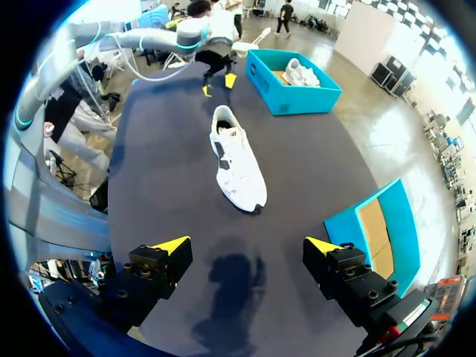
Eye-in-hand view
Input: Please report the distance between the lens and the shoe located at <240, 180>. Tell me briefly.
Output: Roughly 14.1 inches from the viewpoint.
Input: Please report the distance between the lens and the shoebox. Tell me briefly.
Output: Roughly 18.8 inches from the viewpoint.
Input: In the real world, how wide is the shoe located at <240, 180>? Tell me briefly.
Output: That'd be about 3.7 inches.
